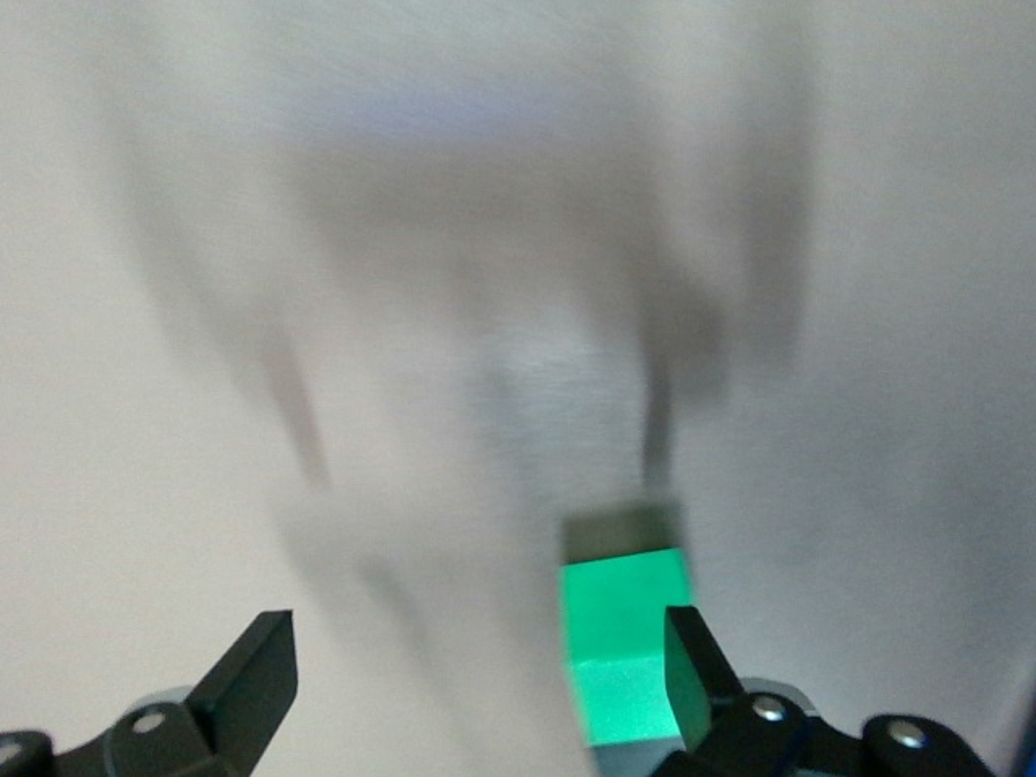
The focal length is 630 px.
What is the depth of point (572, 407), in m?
0.16
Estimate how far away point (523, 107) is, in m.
0.13
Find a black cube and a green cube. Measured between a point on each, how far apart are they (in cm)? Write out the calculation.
Black cube: pixel (619, 528), depth: about 17.6 cm
Green cube: pixel (624, 640), depth: about 15.8 cm
Gap across the image: about 2.4 cm
Depth gap = 17.6 - 15.8 = 1.8 cm
Total distance = sqrt(gap across the image^2 + depth gap^2) = sqrt(2.4^2 + 1.8^2) = 3.0 cm
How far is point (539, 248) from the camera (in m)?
0.14
